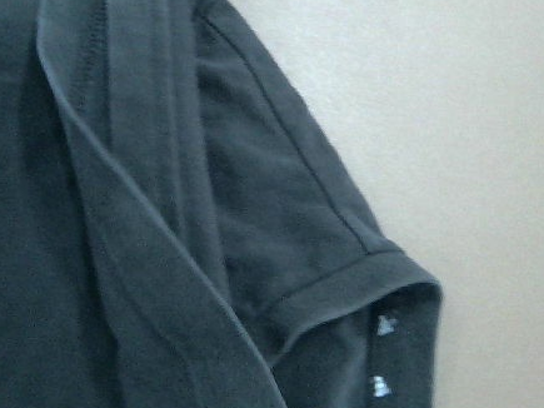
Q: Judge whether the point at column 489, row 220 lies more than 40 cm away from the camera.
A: no
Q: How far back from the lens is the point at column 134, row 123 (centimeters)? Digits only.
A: 19.2
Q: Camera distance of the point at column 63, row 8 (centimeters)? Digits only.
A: 20.4
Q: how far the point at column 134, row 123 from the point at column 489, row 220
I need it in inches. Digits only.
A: 5.7
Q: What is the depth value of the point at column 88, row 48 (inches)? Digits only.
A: 7.9
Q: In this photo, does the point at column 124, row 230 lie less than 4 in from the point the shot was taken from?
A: no
